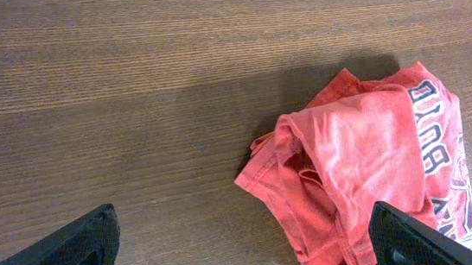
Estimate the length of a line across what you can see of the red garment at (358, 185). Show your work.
True size ≈ 21.3 cm
Edge pixels: (288, 238), (459, 111)
Apparent size = √((459 - 288)² + (238 - 111)²) = 213 px
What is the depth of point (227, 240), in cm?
27.2
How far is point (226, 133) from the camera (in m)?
0.277
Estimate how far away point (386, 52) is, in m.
0.335
